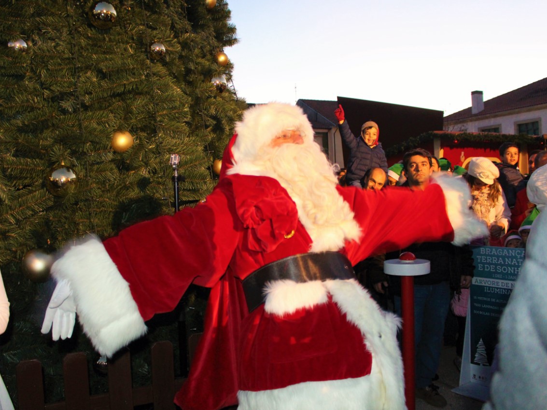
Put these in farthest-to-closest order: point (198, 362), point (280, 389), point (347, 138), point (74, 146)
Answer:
point (347, 138) → point (74, 146) → point (198, 362) → point (280, 389)

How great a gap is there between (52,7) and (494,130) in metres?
34.9

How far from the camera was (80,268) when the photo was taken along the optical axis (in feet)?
7.16

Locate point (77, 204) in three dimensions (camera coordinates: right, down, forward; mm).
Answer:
(-1486, -5, 3261)

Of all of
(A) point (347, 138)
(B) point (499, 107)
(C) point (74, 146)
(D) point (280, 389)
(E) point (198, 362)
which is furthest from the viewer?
(B) point (499, 107)

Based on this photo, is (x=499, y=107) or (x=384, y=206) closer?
(x=384, y=206)

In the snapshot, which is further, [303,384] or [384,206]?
[384,206]

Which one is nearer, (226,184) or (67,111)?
(226,184)

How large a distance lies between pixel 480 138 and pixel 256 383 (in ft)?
46.4

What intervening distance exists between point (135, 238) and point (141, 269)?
0.17 metres

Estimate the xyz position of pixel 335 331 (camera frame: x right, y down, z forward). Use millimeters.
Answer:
(313, 639, 2209)

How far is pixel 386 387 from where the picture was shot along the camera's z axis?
2.18 metres

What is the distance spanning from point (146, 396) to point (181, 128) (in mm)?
2167

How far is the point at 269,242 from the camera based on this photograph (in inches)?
90.1

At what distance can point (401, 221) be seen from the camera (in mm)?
2701

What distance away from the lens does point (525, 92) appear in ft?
109

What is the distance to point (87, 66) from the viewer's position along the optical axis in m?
3.33

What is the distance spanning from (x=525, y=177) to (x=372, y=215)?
5.79 meters

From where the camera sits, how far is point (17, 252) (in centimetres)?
309

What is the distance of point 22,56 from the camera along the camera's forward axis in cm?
313

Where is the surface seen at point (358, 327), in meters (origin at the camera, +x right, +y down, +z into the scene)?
(0.43, 0.62, 2.23)

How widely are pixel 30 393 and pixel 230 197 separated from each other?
2.02 meters

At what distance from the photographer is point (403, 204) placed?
2.71 meters
